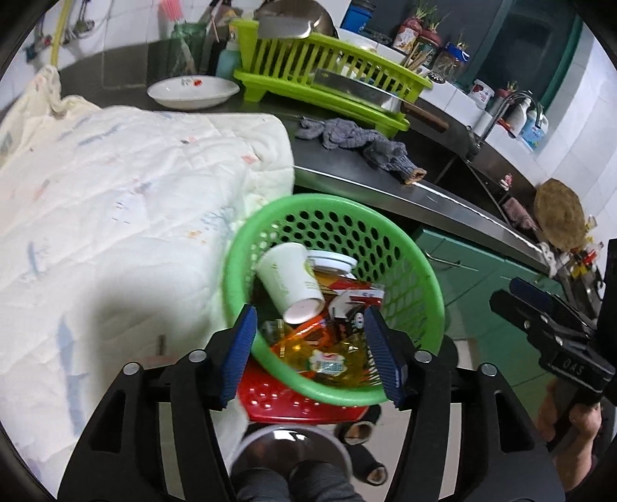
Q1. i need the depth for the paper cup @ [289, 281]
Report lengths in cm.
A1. 27 centimeters

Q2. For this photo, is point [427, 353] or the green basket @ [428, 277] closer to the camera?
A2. point [427, 353]

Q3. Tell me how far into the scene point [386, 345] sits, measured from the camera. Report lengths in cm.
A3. 8 centimeters

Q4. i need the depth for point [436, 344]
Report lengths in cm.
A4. 24 centimeters

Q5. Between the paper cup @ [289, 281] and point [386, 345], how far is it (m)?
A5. 0.19 meters

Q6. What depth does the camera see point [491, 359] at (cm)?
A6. 93 centimeters

